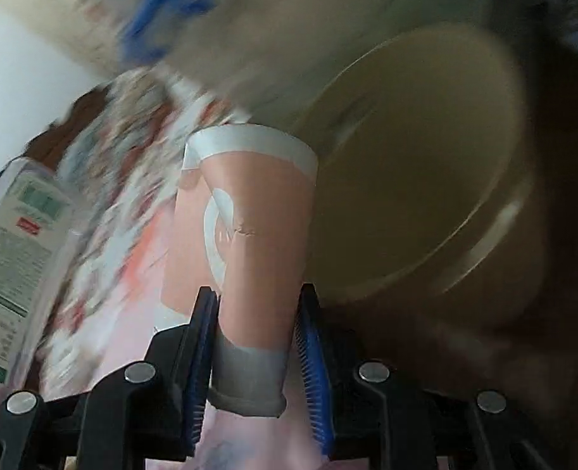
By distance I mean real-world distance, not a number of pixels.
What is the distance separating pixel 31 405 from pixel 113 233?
1229 millimetres

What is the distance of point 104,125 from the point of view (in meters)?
1.880

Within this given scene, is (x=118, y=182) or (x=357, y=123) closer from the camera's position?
(x=357, y=123)

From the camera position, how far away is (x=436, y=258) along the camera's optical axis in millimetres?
176

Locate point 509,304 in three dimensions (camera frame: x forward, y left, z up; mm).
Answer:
(261, -169, -55)

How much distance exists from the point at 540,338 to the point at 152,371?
34.2 centimetres

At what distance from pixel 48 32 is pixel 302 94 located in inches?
93.73

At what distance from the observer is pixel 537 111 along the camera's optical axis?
0.374 metres

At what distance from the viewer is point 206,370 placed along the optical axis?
8.8 cm

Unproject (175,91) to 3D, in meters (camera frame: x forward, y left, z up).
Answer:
(1.467, 0.460, 0.583)

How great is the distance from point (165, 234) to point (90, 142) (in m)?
1.837

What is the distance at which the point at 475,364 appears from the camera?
328 mm

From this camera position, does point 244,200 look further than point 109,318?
No

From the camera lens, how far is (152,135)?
4.755 ft

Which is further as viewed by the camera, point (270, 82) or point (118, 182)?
point (118, 182)

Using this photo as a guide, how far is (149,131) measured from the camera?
145.0 cm

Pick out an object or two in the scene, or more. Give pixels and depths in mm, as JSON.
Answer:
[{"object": "round tan bin", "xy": [477, 232], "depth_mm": 173}, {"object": "pink paper cup", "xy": [243, 237], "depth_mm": 105}]

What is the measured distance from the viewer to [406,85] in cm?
29.8
